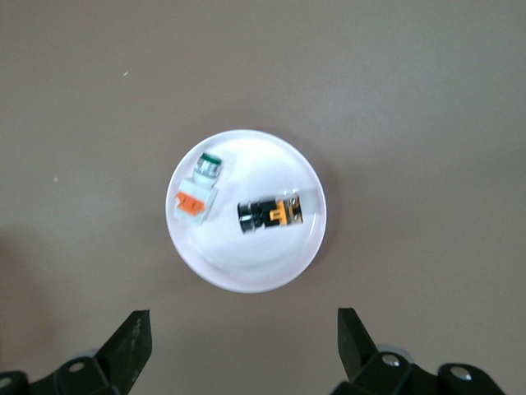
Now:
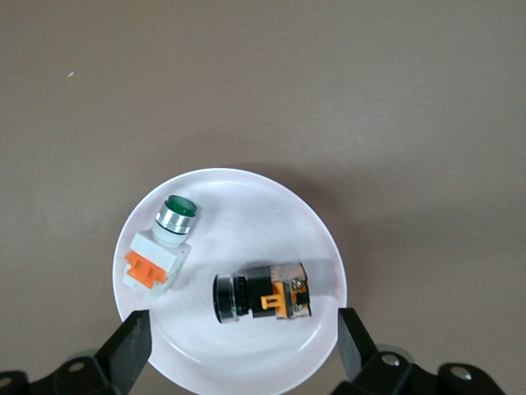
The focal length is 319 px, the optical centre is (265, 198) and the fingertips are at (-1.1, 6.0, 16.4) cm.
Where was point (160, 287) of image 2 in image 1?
[200, 216]
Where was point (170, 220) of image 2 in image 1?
[205, 169]
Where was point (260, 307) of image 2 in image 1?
[269, 219]
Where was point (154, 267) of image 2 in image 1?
[196, 201]
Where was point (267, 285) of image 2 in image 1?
[273, 204]
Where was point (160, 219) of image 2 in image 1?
[198, 168]
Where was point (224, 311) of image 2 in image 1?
[246, 224]
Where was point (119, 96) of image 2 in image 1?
[162, 86]
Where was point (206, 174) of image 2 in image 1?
[228, 135]
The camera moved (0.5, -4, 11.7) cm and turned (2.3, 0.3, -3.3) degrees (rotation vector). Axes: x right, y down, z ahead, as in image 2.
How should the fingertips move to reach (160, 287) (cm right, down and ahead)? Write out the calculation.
Same point in image 1: (200, 216)
Lens distortion: small
With the camera's turn undone = (200, 216) rotated by (-2.3, -0.3, 3.3) degrees = (197, 225)
Disparity in y = 225 - 287 = -62 px
Pixels from centre = 225 - 198 = 27 px
Depth = (focal length × move down - pixels from centre × move ahead) / disparity = (319 × (-4) - 27 × 11.7) / (-62) = (-1276 - 315.9) / (-62) = -1591.9 / (-62) = 25.7 cm
Right of the camera = (x - centre x) × depth / focal length = (160 - 265) × 25.7 / 319 = -8.5 cm
Down from the camera = (y - centre y) × depth / focal length = (287 - 198) × 25.7 / 319 = 7.2 cm
Offset = (right, down, depth) - fingertips = (-8.5, 7.2, 25.7) - (-1.1, 6.0, 16.4) = (-7.4, 1.2, 9.3) cm
Between the fingers? no
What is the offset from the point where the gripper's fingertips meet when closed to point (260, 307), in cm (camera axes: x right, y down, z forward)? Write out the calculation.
Same point in image 1: (269, 219)
Lens distortion: small
With the camera's turn undone = (269, 219) rotated by (-2.3, -0.3, 3.3) degrees = (266, 232)
Disparity in y = 232 - 307 = -75 px
Pixels from centre = 232 - 198 = 34 px
Depth = (focal length × move down - pixels from centre × move ahead) / disparity = (319 × (-4) - 34 × 11.7) / (-75) = (-1276 - 397.8) / (-75) = -1673.8 / (-75) = 22.3 cm
Right of the camera = (x - centre x) × depth / focal length = (260 - 265) × 22.3 / 319 = -0.3 cm
Down from the camera = (y - centre y) × depth / focal length = (307 - 198) × 22.3 / 319 = 7.6 cm
Offset = (right, down, depth) - fingertips = (-0.3, 7.6, 22.3) - (-1.1, 6.0, 16.4) = (0.8, 1.6, 5.9) cm
Between the fingers? no
